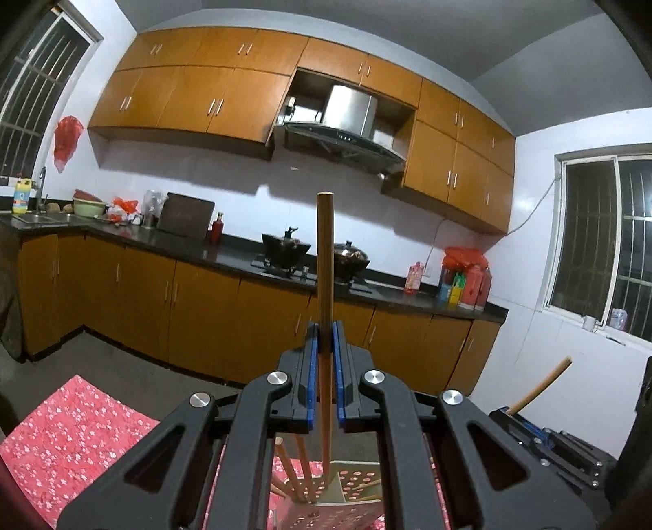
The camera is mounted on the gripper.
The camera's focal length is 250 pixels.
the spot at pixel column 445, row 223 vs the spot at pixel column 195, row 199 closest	the spot at pixel column 195, row 199
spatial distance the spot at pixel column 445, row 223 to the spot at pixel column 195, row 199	2.1 m
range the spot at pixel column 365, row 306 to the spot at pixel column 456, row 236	1.3 m
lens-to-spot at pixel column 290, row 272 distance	1.4 m
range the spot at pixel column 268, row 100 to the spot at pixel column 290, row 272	1.1 m
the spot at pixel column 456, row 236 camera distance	2.1 m
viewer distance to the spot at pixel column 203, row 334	1.3 m
